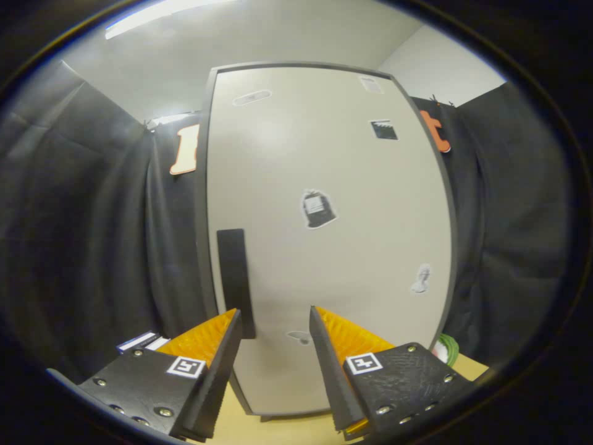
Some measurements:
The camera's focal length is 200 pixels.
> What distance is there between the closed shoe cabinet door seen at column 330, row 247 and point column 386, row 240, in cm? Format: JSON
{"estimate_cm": 7.4}
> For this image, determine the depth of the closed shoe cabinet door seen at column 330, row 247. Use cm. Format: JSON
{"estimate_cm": 21.6}
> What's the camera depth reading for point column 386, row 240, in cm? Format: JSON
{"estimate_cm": 22.7}
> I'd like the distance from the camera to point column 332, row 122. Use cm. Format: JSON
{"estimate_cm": 23.4}
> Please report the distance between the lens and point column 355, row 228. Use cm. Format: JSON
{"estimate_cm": 22.2}
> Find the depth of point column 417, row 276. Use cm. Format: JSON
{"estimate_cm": 23.2}
